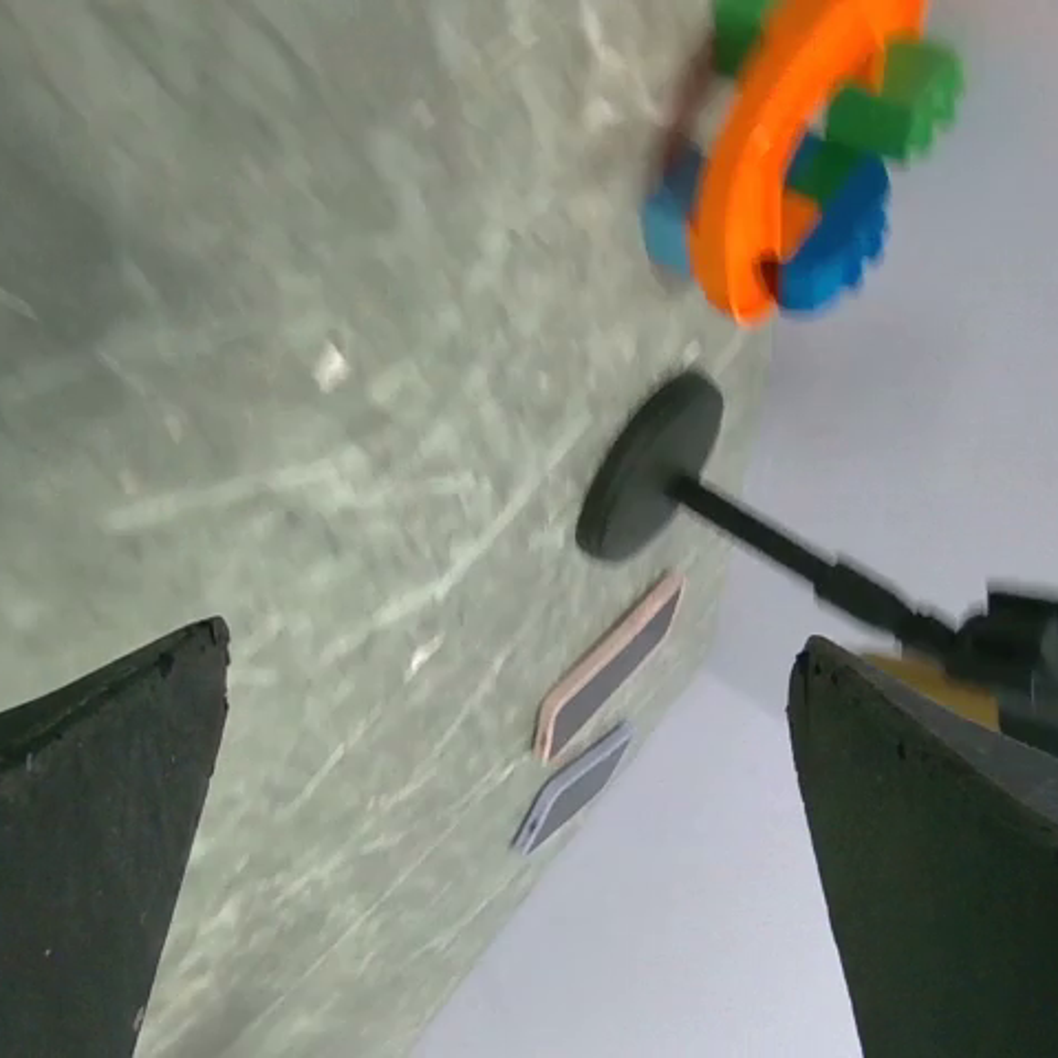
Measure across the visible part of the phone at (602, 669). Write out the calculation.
Real span ≈ 15.5 cm
Opposite edges: (534, 747), (683, 579)
Span in the image = √((683 − 534)² + (747 − 579)²) = 225 px
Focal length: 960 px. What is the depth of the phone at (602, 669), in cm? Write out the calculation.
Distance = focal length × real span ÷ span in the image = 960 × 15.5 ÷ 225 = 66.1 cm
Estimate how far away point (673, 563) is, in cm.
66.7
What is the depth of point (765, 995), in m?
0.897
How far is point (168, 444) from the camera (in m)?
0.217
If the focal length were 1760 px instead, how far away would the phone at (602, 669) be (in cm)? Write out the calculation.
Distance = focal length × real span ÷ span in the image = 1760 × 15.5 ÷ 225 = 121.2 cm
